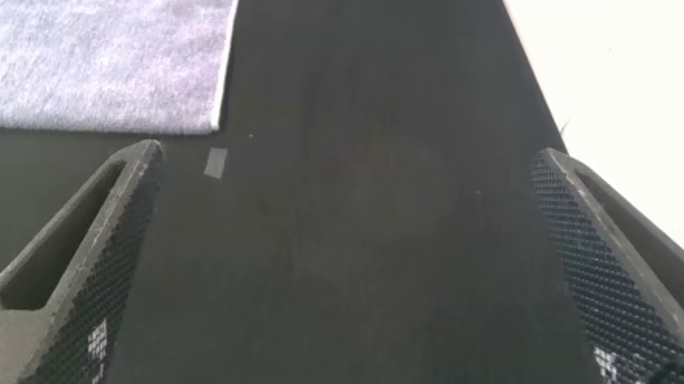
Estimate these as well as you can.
**Question:** What distance separates the spot at (174, 185) from the spot at (365, 144)?
[A] 4 inches
[B] 2 inches
[C] 6 inches
**Answer:** C

**Question:** What depth would a depth sensor at the camera report for the spot at (174, 185)?
[A] 10 inches
[B] 7 inches
[C] 15 inches
[D] 21 inches
**Answer:** C

**Question:** The spot at (237, 144) to the spot at (443, 19), how far?
[A] 21 inches
[B] 11 inches
[C] 6 inches
**Answer:** B

**Question:** Please report the distance between the lens and the spot at (273, 163).
[A] 11 inches
[B] 16 inches
[C] 7 inches
[D] 5 inches
**Answer:** B

**Question:** please estimate depth for the spot at (365, 144)
[A] 8 inches
[B] 16 inches
[C] 4 inches
**Answer:** B

**Question:** Please report how much more distance separates the camera from the spot at (237, 144) than from the spot at (664, 364).
[A] 32 inches
[B] 20 inches
[C] 13 inches
[D] 51 inches
**Answer:** C

**Question:** what is distance between the spot at (403, 260) and the spot at (664, 364)
[A] 18 inches
[B] 11 inches
**Answer:** B

